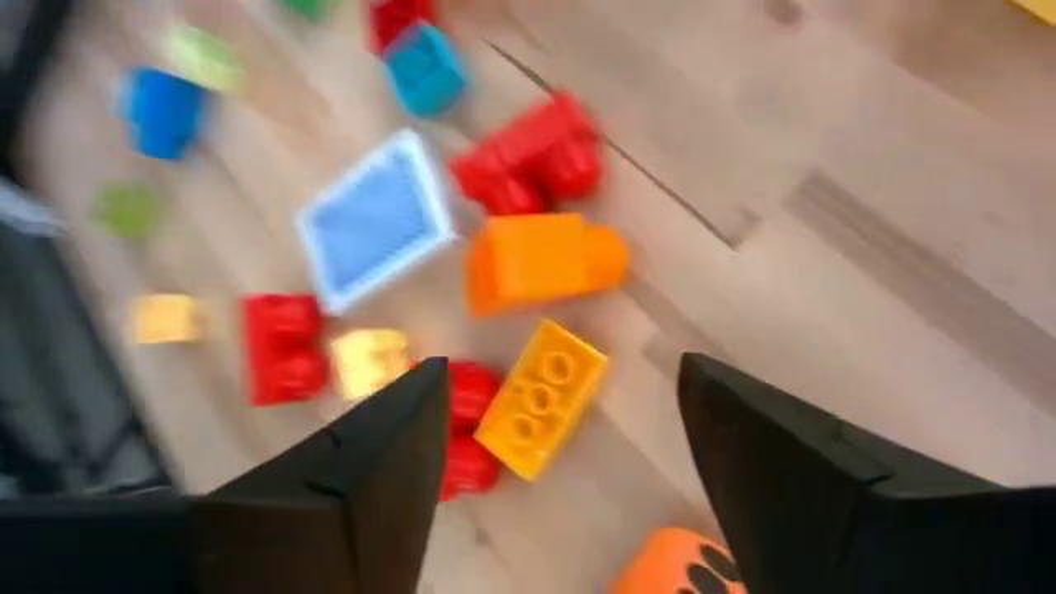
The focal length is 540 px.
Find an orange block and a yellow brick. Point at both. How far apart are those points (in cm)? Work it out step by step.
Orange block: pixel (548, 258), depth ≈ 20.8 cm
Yellow brick: pixel (167, 320), depth ≈ 36.3 cm
Offset across the image ≈ 25.4 cm
Depth offset = 36.3 - 20.8 = 15.5 cm
Distance = sqrt(offset across the image^2 + depth offset^2) = sqrt(25.4^2 + 15.5^2) = 29.8 cm
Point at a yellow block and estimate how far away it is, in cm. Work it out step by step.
Position in the image: (540, 403)
Opposite edges: (503, 463), (580, 340)
Size in pixels = sqrt((580 - 503)^2 + (463 - 340)^2) = 145 px
True size ≈ 6.4 cm
Distance from the camera = focal length * true size / size in pixels = 540 * 6.4 / 145 = 23.8 cm
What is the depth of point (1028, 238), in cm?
17.6
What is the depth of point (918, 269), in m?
0.19
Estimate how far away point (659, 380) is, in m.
0.23
